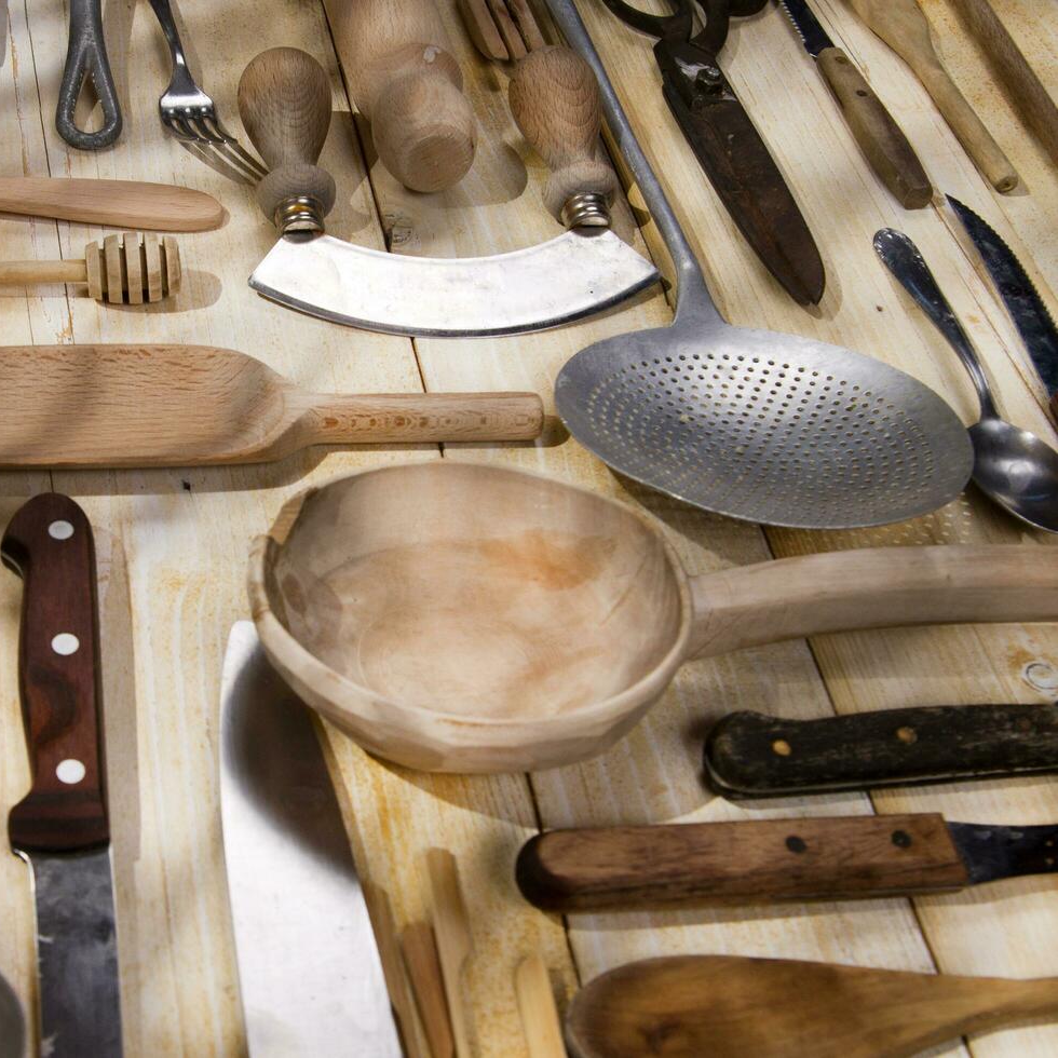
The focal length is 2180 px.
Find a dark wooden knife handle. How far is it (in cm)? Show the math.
Pixel: (740, 864)
Opposite edges: (517, 869), (959, 854)
Span in pixels = sqrt((959 - 517)**2 + (869 - 854)**2) = 442 px
True span ~ 13.0 cm
Distance = focal length * true span / span in pixels = 2180 * 13.0 / 442 = 64.1 cm
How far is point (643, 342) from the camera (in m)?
0.788
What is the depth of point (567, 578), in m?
0.697
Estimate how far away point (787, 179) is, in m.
0.877
